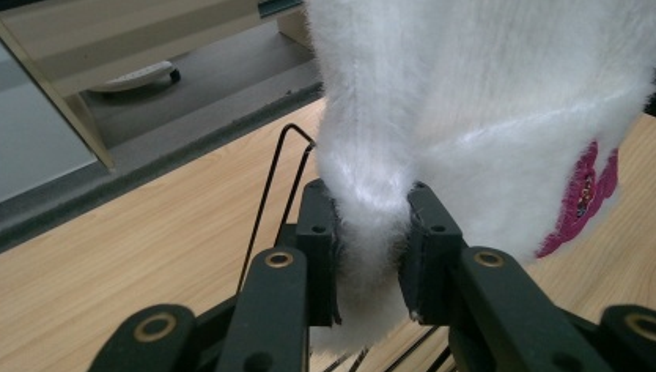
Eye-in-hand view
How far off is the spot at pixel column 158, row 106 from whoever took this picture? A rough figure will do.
I'd say 162 centimeters.
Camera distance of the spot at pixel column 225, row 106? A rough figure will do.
About 158 centimeters from the camera.
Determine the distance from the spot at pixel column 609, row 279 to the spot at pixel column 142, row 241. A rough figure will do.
I get 48 centimeters.
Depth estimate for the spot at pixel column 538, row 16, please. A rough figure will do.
Estimated at 9 centimeters.
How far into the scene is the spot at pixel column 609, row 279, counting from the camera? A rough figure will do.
The spot at pixel column 609, row 279 sits about 32 centimeters away.
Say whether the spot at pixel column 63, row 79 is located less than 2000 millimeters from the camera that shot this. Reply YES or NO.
YES
